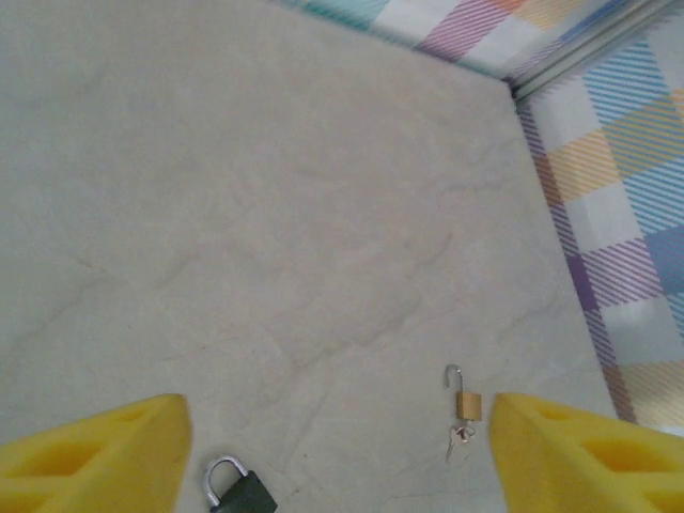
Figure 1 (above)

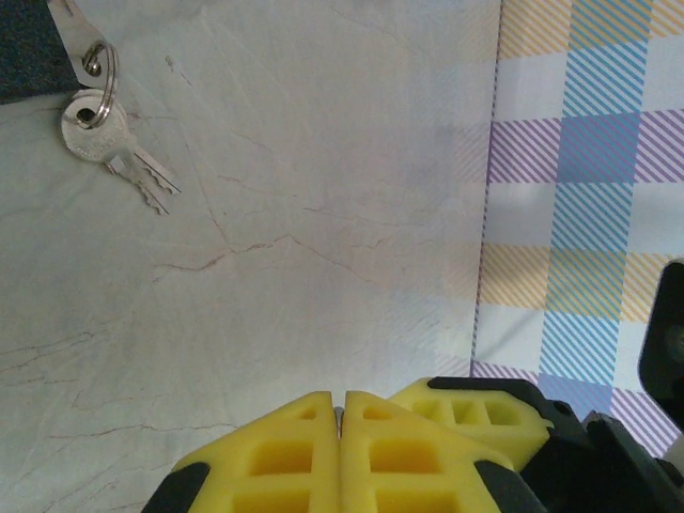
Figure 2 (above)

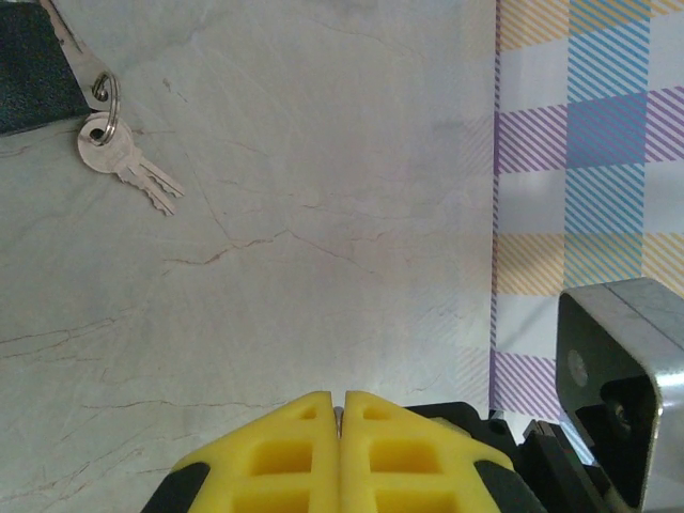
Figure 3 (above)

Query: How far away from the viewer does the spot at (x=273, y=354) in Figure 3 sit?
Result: 7.8 inches.
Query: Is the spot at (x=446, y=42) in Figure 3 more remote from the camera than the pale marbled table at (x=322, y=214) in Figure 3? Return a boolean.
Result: True
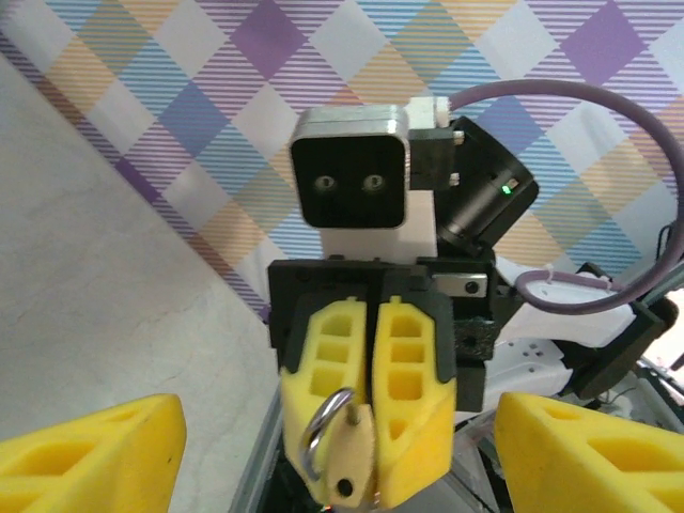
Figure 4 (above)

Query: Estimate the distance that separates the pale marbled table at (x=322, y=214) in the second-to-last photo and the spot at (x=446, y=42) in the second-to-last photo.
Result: 10.0 inches.
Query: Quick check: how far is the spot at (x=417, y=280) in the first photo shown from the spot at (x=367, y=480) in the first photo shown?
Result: 7.2 inches.
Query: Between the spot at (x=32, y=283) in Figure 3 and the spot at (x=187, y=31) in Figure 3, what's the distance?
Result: 4.1 inches.
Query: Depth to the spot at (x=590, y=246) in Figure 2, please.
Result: 21.7 inches.
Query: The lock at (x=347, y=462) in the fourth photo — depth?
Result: 4.2 inches.
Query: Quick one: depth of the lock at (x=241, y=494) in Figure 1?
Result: 9.8 inches.
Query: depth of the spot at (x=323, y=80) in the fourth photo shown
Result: 25.7 inches.
